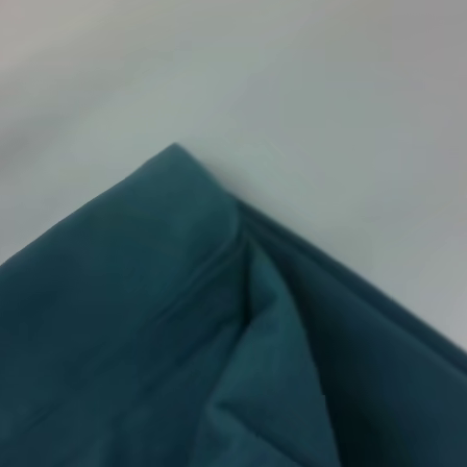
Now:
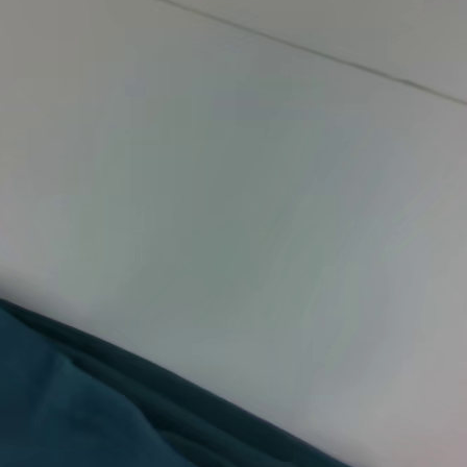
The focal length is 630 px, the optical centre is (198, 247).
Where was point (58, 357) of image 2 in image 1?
[291, 250]
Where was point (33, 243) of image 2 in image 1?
[271, 147]
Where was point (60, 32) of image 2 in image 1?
out of view
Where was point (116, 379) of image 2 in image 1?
[344, 281]
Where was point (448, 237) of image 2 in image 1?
out of view
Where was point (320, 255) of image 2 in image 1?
out of view
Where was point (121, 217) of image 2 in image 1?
[360, 134]
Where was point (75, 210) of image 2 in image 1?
[314, 122]
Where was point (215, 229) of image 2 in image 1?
[459, 159]
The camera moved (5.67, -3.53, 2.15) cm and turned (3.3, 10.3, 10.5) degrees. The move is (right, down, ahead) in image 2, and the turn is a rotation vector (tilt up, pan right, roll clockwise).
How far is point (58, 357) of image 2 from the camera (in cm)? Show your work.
In image 1: (291, 250)
Lens distortion: small
With the camera's turn undone = (291, 250) rotated by (-3.3, -10.3, -10.5) degrees = (180, 279)
Parallax in x = 180 - 58 = 122 px
Pixels from centre = 180 - 198 = -18 px
Depth = (focal length * move right - pixels from centre * move ahead) / parallax = (630 * 5.67 - (-18) * 2.15) / 122 = (3572.1 - (-38.7)) / 122 = 3610.8 / 122 = 29.6 cm
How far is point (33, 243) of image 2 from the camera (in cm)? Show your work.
In image 1: (271, 147)
Lens distortion: small
With the camera's turn undone = (271, 147) rotated by (-3.3, -10.3, -10.5) degrees = (142, 183)
Parallax in x = 142 - 33 = 109 px
Pixels from centre = 142 - 198 = -56 px
Depth = (focal length * move right - pixels from centre * move ahead) / parallax = (630 * 5.67 - (-56) * 2.15) / 109 = (3572.1 - (-120.4)) / 109 = 3692.5 / 109 = 33.9 cm
